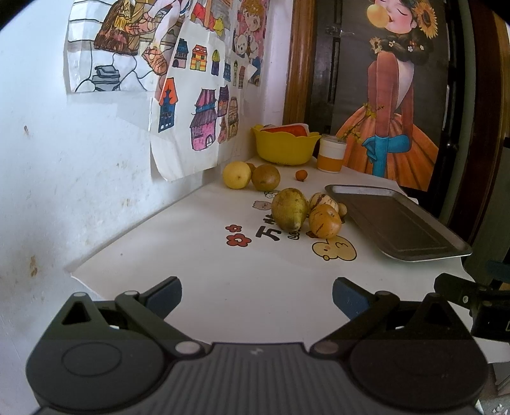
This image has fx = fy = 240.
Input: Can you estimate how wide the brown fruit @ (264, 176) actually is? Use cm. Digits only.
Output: 5.6
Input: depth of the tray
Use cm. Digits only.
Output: 36.2
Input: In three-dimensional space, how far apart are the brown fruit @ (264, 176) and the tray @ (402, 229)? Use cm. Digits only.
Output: 27.2
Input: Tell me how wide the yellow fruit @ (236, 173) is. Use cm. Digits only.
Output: 5.4
